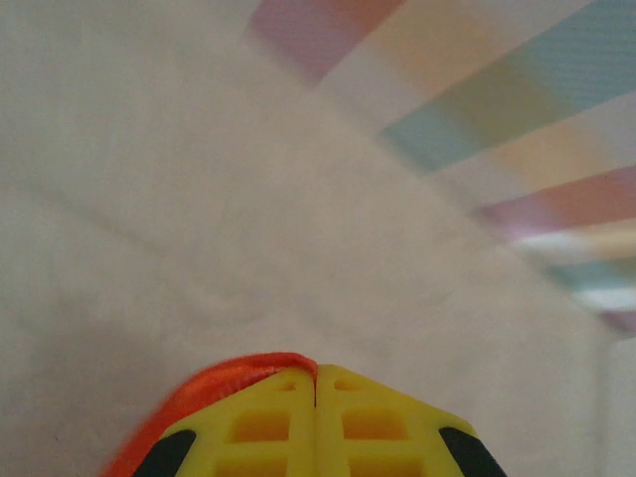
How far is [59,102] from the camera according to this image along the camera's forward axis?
11.01 inches

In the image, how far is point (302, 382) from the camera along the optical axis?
80mm

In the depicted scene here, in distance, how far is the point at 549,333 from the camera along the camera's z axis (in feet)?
1.837

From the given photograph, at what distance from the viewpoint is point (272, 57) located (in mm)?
383

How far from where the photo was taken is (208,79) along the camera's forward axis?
34.4 centimetres

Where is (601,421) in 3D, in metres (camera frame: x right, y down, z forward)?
(0.444, 0.279, 0.592)

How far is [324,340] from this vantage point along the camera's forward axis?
1.195ft

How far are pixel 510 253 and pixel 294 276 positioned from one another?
0.343 m

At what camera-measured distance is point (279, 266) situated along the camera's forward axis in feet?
1.155

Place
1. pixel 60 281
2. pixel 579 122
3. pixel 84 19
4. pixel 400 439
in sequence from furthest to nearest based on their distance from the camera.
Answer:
pixel 579 122 → pixel 84 19 → pixel 60 281 → pixel 400 439

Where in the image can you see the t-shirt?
(231,375)

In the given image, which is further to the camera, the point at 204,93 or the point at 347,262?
the point at 347,262

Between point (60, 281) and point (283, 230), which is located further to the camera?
point (283, 230)

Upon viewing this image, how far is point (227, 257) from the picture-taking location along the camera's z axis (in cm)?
32.8

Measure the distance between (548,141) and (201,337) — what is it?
14.39 inches

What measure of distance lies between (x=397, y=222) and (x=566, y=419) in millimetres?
402

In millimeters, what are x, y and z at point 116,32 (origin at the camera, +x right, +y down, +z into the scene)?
(-156, -166, 309)

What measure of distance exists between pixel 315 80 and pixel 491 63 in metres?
0.167
